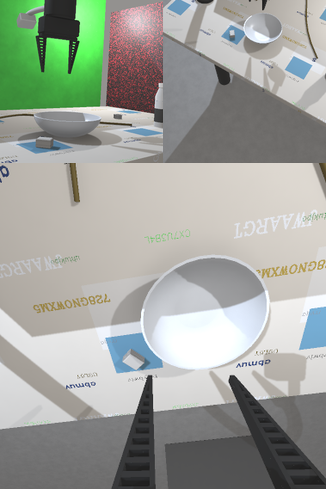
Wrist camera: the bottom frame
[request] Does the end effector need a leftward or rightward shift to align with the block?
[reply] Left
[request] What forward distance along the gripper's pointing direction separates the fingertips from the block?
[reply] 12.3cm
